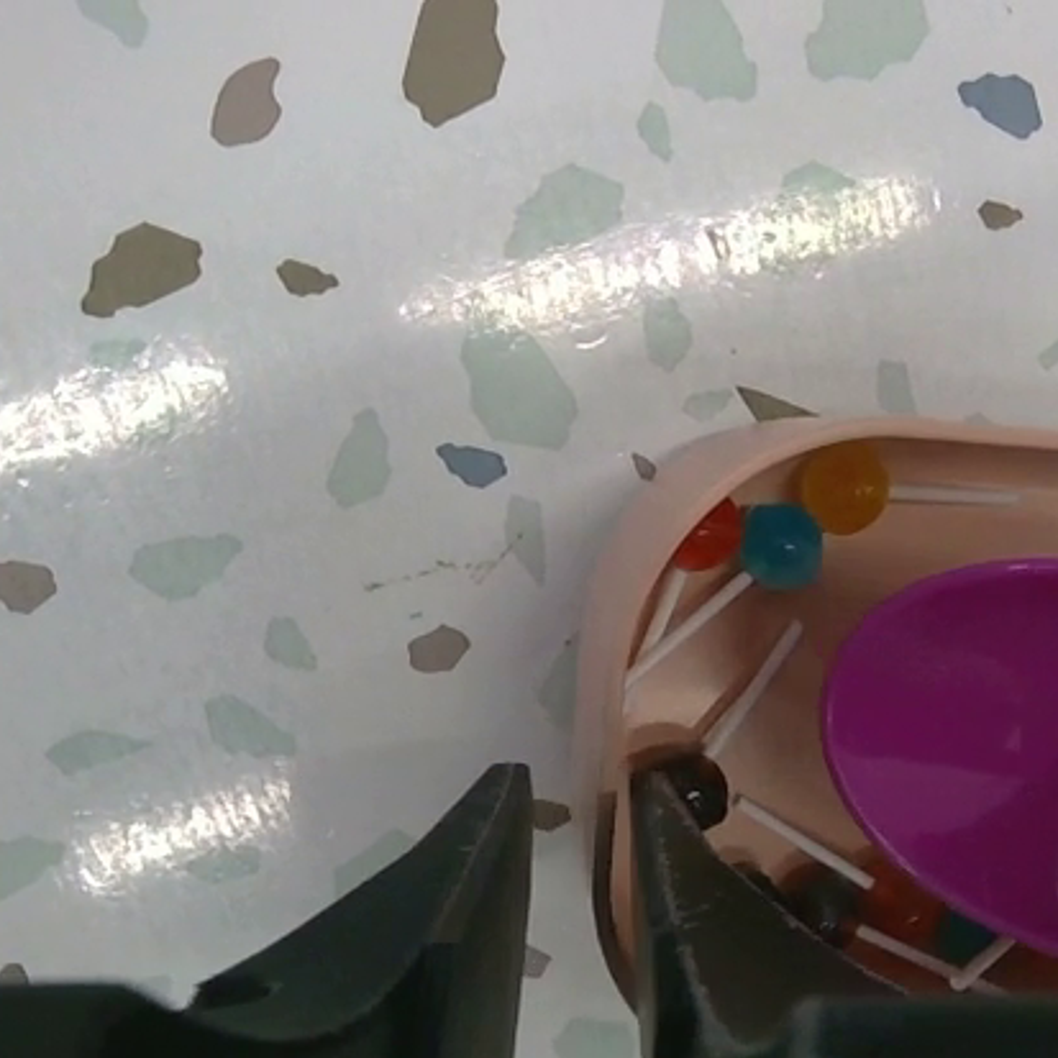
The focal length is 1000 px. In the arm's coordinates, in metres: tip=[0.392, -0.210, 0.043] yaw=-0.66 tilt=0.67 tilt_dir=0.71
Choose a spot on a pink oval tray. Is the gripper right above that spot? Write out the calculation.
Pink oval tray: pixel (613, 590)
Spot straight below the gripper: (561, 739)
Gap right in the image: about 0.006 m
Gap up in the image: about 0.028 m
Image right, in the arm's axes = (cos(yaw), sin(yaw)) = (cos(-0.66), sin(-0.66)) = (0.790, -0.613)
Image up, in the arm's axes = (-sin(yaw), cos(yaw)) = (0.613, 0.790)
Move = gap right * image right + gap up * image up = 0.006 * (0.790, -0.613) + 0.028 * (0.613, 0.790) = (0.022, 0.018) m
Target = tip + move = (0.392, -0.210) + (0.022, 0.018) = (0.414, -0.192) m
Distance to move = sqrt(0.022^2 + 0.018^2) = 0.028 m
Lined up (within 0.02 m)? 0.028 >= 0.02, so no
